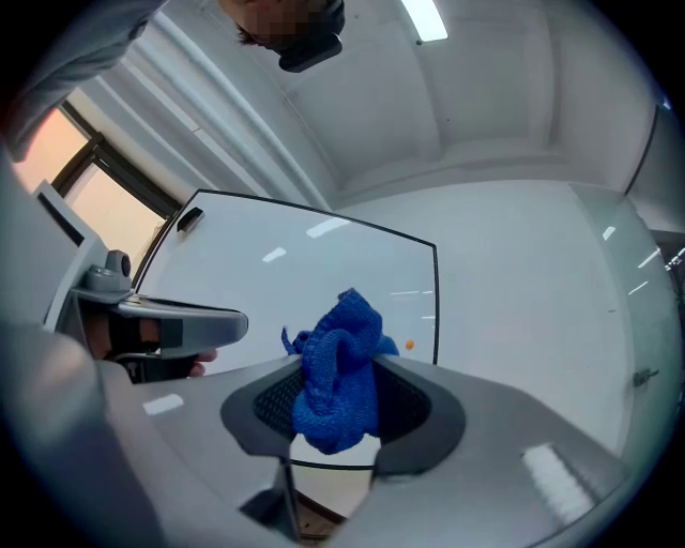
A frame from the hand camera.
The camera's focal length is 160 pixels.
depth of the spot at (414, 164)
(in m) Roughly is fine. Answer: 1.61
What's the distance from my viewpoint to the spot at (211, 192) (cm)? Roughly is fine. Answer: 61
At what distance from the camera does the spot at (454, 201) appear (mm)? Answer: 1008
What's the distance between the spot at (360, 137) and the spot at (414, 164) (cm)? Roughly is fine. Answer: 72
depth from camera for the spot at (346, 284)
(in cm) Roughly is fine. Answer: 55
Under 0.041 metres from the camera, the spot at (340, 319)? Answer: no
